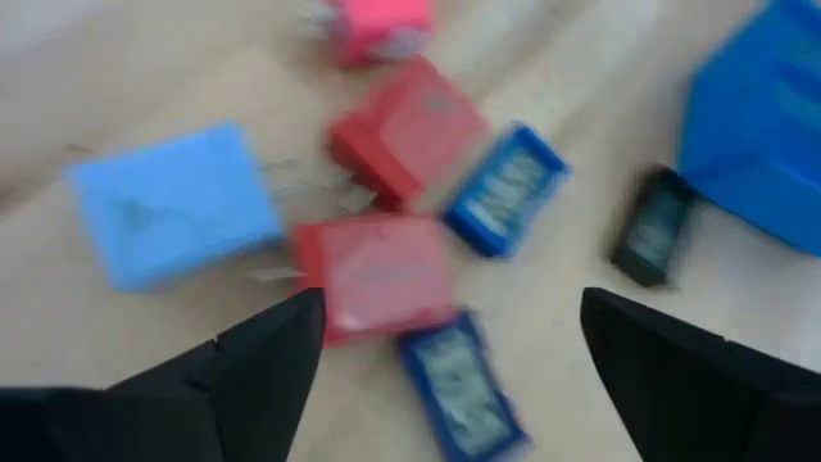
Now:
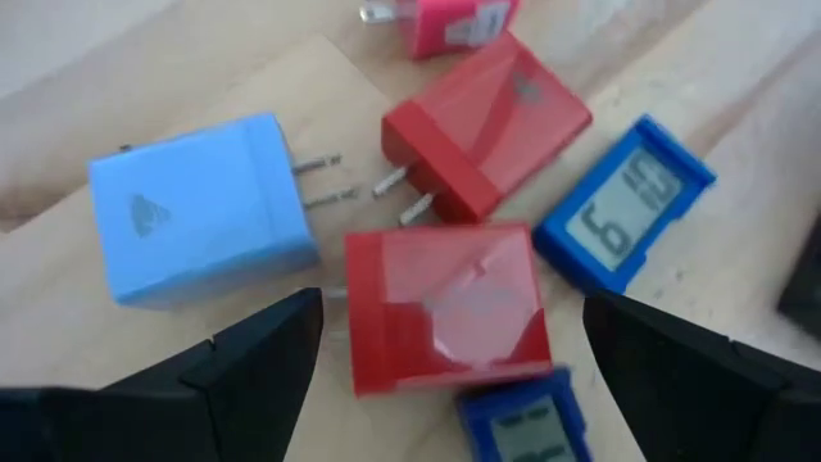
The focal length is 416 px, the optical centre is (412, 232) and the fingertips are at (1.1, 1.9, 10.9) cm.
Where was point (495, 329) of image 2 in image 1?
[416, 290]
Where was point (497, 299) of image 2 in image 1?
[416, 271]
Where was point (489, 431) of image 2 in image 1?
[417, 359]
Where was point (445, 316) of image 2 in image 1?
[379, 284]
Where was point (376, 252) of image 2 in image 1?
[325, 239]
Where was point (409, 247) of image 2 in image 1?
[351, 234]
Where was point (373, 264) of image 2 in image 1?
[328, 249]
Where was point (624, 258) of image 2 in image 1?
[510, 228]
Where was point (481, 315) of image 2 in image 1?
[410, 280]
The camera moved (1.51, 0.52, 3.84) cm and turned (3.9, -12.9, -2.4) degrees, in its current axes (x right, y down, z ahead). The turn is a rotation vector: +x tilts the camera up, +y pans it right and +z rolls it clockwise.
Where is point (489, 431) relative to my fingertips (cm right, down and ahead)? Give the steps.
In image 1: (417, 359)
Lens distortion: small
Without the rotation = (417, 359) rotated by (-3.9, 12.9, 2.4) degrees = (508, 397)
Shift in y = 397 - 431 = -34 px
Pixels from centre = 397 - 232 = 165 px
Depth = (focal length * move down - pixels from centre * move ahead) / shift = (416 * 0.52 - 165 * 3.84) / (-34) = (216.32 - 633.6) / (-34) = -417.28 / (-34) = 12.3 cm
Right of the camera = (x - centre x) * depth / focal length = (489 - 412) * 12.3 / 416 = 2.3 cm
Down from the camera = (y - centre y) * depth / focal length = (431 - 232) * 12.3 / 416 = 5.9 cm
From the fingertips = (right, down, depth) - fingertips = (2.3, 5.9, 12.3) - (1.1, 1.9, 10.9) = (1.2, 4.0, 1.4) cm
Between the fingers? no
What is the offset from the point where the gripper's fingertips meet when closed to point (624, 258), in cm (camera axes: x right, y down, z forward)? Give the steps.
In image 1: (510, 228)
Lens distortion: small
Without the rotation = (510, 228) rotated by (-3.9, 12.9, 2.4) degrees = (616, 264)
Shift in x = 616 - 624 = -8 px, too small to triangulate
Estimated depth: about 13.8 cm
Right of the camera = (x - centre x) * depth / focal length = (624 - 412) * 13.8 / 416 = 7.0 cm
Down from the camera = (y - centre y) * depth / focal length = (258 - 232) * 13.8 / 416 = 0.9 cm
From the fingertips = (right, down, depth) - fingertips = (7.0, 0.9, 13.8) - (1.1, 1.9, 10.9) = (5.9, -1.0, 2.9) cm
Between the fingers? no
